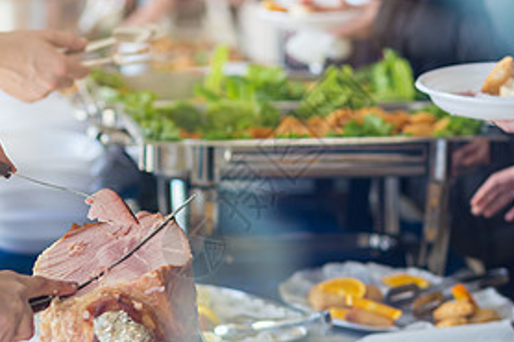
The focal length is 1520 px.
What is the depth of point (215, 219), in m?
2.238
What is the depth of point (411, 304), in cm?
214.2
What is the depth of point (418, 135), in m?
2.301
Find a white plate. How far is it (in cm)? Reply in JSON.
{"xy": [376, 278], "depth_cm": 225.4}
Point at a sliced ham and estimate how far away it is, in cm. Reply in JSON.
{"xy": [124, 322], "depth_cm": 158.4}
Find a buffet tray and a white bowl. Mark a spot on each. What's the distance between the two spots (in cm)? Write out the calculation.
Buffet tray: pixel (261, 150), depth ≈ 223.0 cm
White bowl: pixel (477, 102), depth ≈ 185.6 cm
Gap in the image plane ≈ 27.2 cm
Depth gap = 223.0 − 185.6 = 37.4 cm
Total distance = √(gap in the image plane² + depth gap²) = √(27.2² + 37.4²) = 46.2 cm
